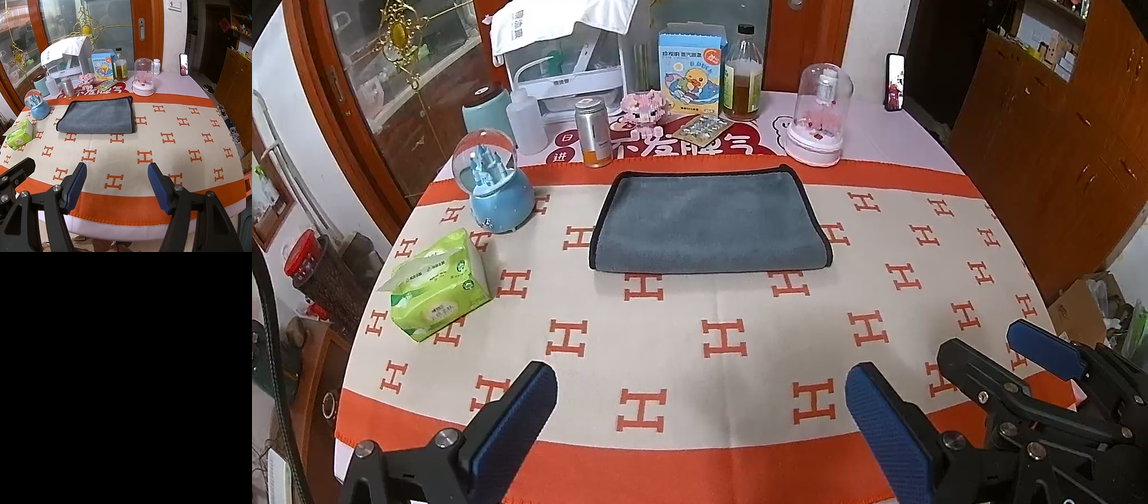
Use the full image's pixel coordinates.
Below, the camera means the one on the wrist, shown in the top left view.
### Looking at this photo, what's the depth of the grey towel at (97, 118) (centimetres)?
44.0cm

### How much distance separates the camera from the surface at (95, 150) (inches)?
14.3in

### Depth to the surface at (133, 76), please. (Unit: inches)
27.5in

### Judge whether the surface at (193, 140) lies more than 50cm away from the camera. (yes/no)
No

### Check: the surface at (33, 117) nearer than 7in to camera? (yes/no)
No

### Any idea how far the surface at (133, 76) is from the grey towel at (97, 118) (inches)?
16.3in

